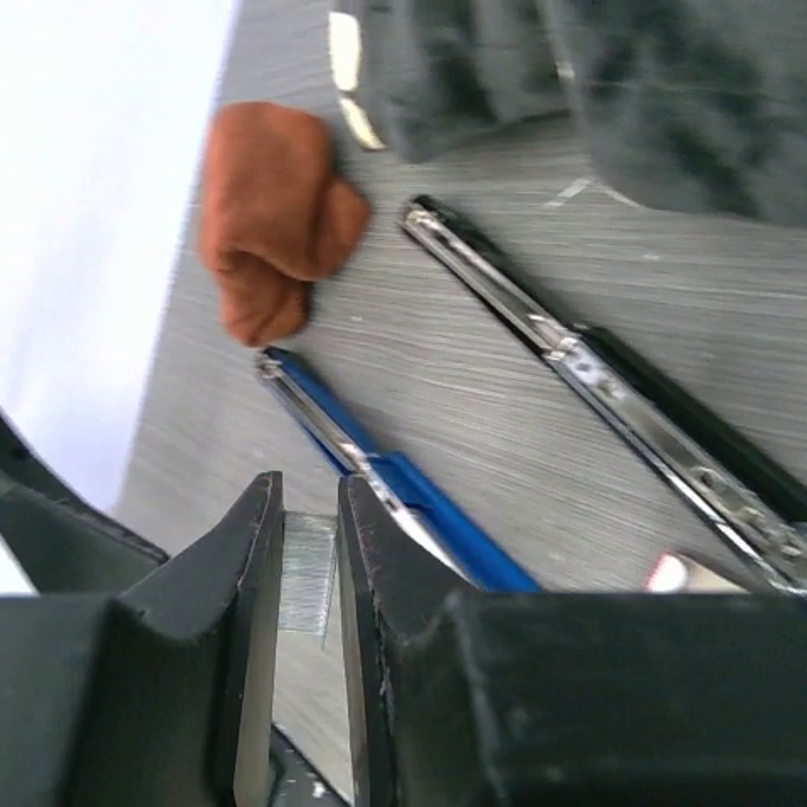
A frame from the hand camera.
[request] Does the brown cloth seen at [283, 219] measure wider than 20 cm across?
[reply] no
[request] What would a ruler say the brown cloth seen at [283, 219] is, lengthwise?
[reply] At its longest, the brown cloth seen at [283, 219] measures roughly 16.1 cm.
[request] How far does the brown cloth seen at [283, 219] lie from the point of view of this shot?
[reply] Along the camera's viewing axis, the brown cloth seen at [283, 219] is 42.7 cm out.
